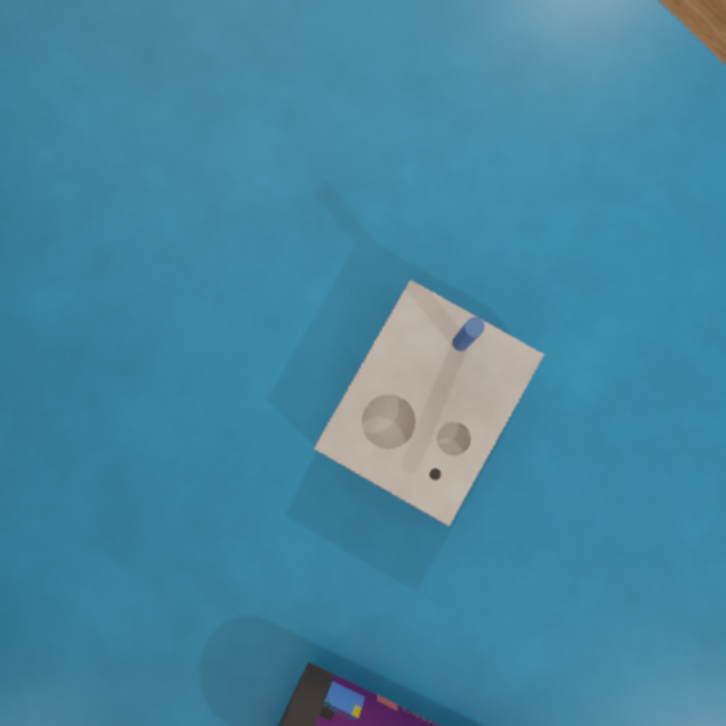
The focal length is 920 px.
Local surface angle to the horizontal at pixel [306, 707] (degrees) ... 31°
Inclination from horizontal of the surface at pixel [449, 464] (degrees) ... 0°
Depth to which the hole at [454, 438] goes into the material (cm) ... 1 cm
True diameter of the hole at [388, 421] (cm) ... 3 cm
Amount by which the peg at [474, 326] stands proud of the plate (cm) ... 7 cm
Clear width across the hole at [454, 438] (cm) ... 2 cm
